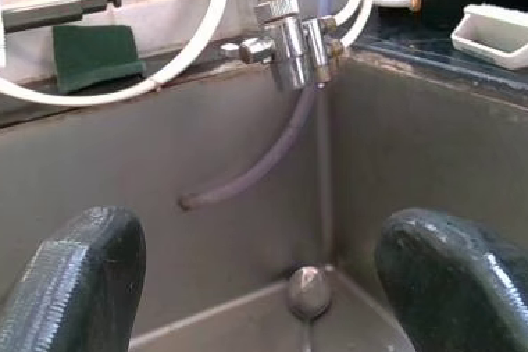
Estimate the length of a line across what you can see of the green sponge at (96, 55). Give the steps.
Physical size ≈ 6.0 cm
Edges: (56, 60), (136, 51)
Size in pixels = sqrt((136 - 56)^2 + (60 - 51)^2) = 81 px
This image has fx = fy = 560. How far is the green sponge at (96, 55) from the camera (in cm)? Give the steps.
Distance = focal length * physical size / size in pixels = 560 * 6.0 / 81 = 41.5 cm
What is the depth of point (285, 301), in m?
0.505
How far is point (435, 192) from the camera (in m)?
0.371
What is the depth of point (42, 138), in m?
0.386
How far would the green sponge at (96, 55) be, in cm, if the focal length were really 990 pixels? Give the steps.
Distance = focal length * physical size / size in pixels = 990 * 6.0 / 81 = 73.3 cm
